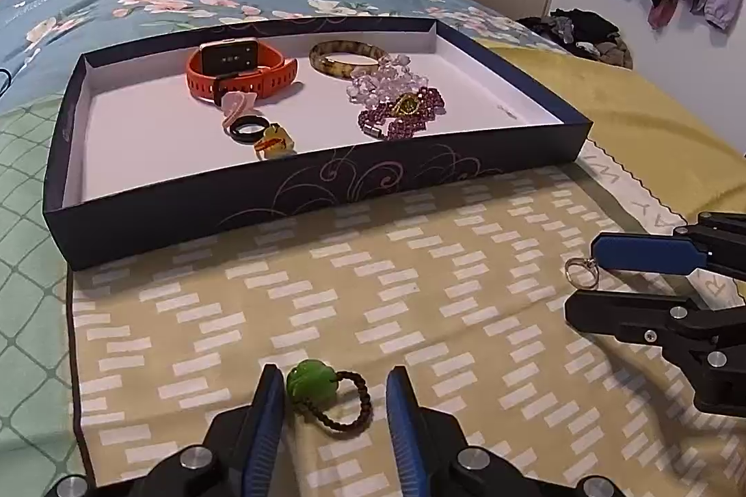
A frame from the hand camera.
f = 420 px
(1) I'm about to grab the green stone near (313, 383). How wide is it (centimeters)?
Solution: About 1.5 cm, judging by the image.
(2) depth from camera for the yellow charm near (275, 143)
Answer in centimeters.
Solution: Maybe 20.1 cm.
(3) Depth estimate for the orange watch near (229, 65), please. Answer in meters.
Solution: About 0.265 m from the camera.
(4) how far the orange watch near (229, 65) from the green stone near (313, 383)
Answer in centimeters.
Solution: 23.9 cm
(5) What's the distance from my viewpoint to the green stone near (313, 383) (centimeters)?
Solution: It's about 12.1 cm away.
